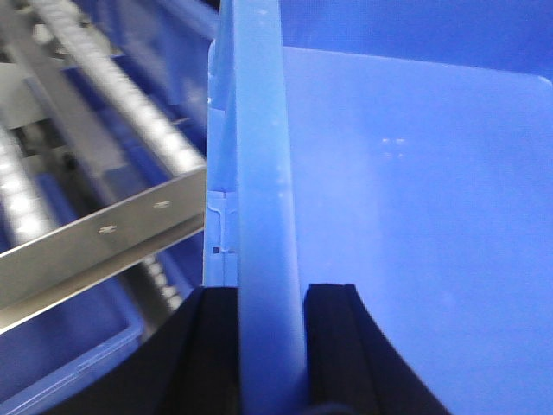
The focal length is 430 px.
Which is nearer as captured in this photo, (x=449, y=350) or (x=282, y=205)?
(x=282, y=205)

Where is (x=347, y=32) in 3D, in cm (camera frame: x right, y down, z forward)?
(6.5, -12.5, 34.2)

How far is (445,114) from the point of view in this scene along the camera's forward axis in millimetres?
338

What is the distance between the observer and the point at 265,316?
3.46 inches

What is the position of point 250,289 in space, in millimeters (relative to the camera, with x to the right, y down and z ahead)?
(-4, 22, 92)

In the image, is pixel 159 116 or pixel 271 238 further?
pixel 159 116

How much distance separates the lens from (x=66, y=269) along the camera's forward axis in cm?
40.2

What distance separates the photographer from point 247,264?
97mm

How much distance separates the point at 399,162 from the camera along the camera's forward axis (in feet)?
1.021

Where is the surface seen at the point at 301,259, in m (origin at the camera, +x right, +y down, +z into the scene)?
(0.022, 0.046, 0.272)

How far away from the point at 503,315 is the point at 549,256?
7.1cm

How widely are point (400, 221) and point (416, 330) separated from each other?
0.071 meters

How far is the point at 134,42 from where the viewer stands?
24.77 inches

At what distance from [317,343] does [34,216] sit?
0.438 m

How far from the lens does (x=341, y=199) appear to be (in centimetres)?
28.9

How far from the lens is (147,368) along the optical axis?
7.2 centimetres

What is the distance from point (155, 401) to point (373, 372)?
0.121 feet

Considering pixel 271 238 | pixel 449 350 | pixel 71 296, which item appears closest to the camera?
pixel 271 238

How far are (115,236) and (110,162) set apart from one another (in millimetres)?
92

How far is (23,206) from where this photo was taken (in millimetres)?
450

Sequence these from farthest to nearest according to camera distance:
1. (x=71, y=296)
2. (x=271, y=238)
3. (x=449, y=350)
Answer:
(x=71, y=296), (x=449, y=350), (x=271, y=238)

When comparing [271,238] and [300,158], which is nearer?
[271,238]

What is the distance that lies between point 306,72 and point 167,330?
27.4 cm
